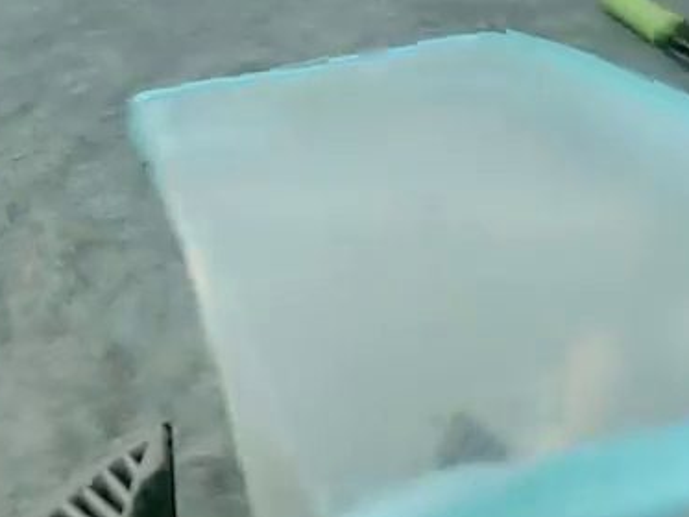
camera to point 108,322 longer than camera to point 385,2? Answer yes or no.
Answer: No
camera to point 159,137 longer than camera to point 39,336? Answer yes or no.
Answer: Yes
How far is point 422,357 from me, looking through this camera? I need it in cm. Number only.
Answer: 19.8
Camera distance of point 433,364? I need it in cm. Number only.
Answer: 19.6
Estimate the camera's range to point 388,240. I need it in cm. Number only.
Answer: 22.4
